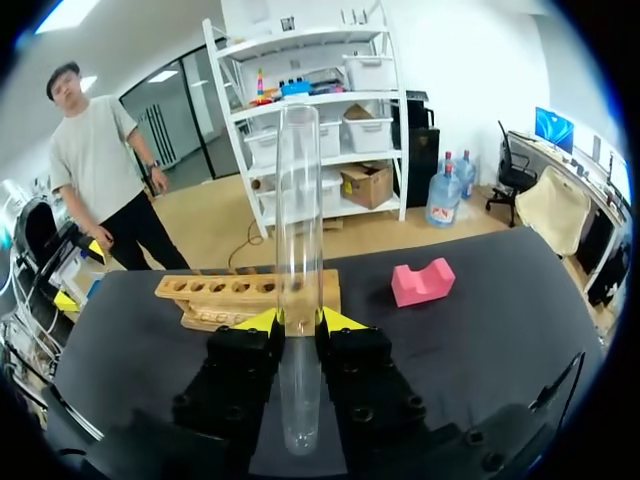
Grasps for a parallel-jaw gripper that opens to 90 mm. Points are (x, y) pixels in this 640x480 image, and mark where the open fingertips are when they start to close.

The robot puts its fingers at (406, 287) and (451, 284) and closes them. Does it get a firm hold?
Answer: No

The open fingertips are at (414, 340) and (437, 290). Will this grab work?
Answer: No

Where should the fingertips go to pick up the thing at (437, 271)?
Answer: [[410, 267], [428, 312]]

